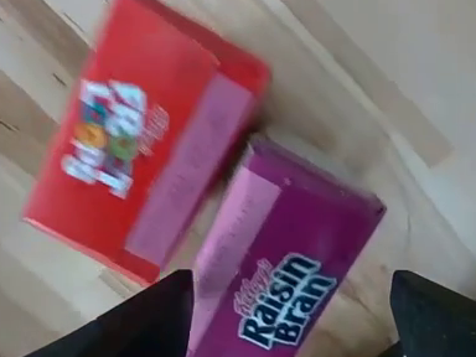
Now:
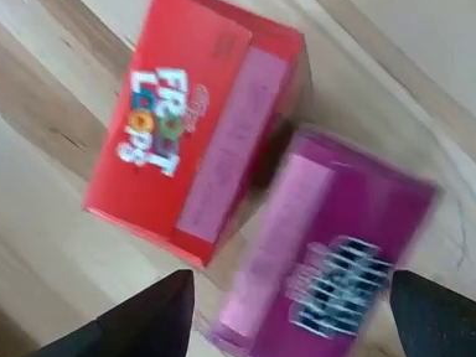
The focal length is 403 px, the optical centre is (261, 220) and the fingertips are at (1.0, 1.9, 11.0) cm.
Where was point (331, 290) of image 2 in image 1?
[279, 306]
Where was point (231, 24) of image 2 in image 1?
[196, 46]
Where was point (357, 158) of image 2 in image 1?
[308, 175]
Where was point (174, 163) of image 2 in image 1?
[125, 183]
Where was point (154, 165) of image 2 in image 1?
[103, 183]
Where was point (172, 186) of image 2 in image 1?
[122, 207]
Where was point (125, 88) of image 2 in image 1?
[74, 95]
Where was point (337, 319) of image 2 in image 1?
[283, 332]
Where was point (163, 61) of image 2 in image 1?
[119, 75]
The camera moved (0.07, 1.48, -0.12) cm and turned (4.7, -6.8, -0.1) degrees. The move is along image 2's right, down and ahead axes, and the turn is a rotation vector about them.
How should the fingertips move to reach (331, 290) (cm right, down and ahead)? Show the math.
Same point in image 1: (279, 306)
Lens distortion: small
With the camera's turn undone = (279, 306) rotated by (-4.7, 6.8, 0.1) degrees = (328, 343)
Parallax in y = 343 - 290 = 53 px
Pixels from centre = 343 - 220 = 123 px
Depth = (focal length · move down - pixels from centre · move ahead) / parallax = (403 · 1.48 - 123 · (-0.12)) / 53 = (596.44 - (-14.76)) / 53 = 611.2 / 53 = 11.5 cm
Right of the camera = (x - centre x) · depth / focal length = (331 - 261) · 11.5 / 403 = 2.0 cm
Down from the camera = (y - centre y) · depth / focal length = (290 - 220) · 11.5 / 403 = 2.0 cm
Offset = (right, down, depth) - fingertips = (2.0, 2.0, 11.5) - (1.0, 1.9, 11.0) = (1.0, 0.1, 0.5) cm
Between the fingers? yes
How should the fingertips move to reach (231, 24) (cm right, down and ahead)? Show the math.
Same point in image 1: (196, 46)
Lens distortion: small
With the camera's turn undone = (196, 46) rotated by (-4.7, 6.8, 0.1) degrees = (246, 86)
Parallax in y = 86 - 24 = 62 px
Pixels from centre = 86 - 220 = -134 px
Depth = (focal length · move down - pixels from centre · move ahead) / parallax = (403 · 1.48 - (-134) · (-0.12)) / 62 = (596.44 - 16.08) / 62 = 580.36 / 62 = 9.4 cm
Right of the camera = (x - centre x) · depth / focal length = (231 - 261) · 9.4 / 403 = -0.7 cm
Down from the camera = (y - centre y) · depth / focal length = (24 - 220) · 9.4 / 403 = -4.6 cm
Offset = (right, down, depth) - fingertips = (-0.7, -4.6, 9.4) - (1.0, 1.9, 11.0) = (-1.7, -6.5, -1.6) cm
Between the fingers? no
